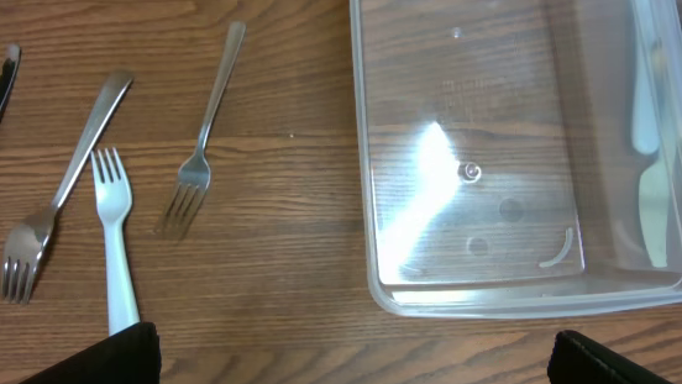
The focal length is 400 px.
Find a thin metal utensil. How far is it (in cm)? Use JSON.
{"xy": [192, 183], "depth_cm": 30.1}
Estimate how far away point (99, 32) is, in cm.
32.2
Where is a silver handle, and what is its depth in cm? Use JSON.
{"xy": [117, 82], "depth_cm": 31.2}
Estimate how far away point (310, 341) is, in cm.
28.3
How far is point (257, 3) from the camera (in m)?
0.333
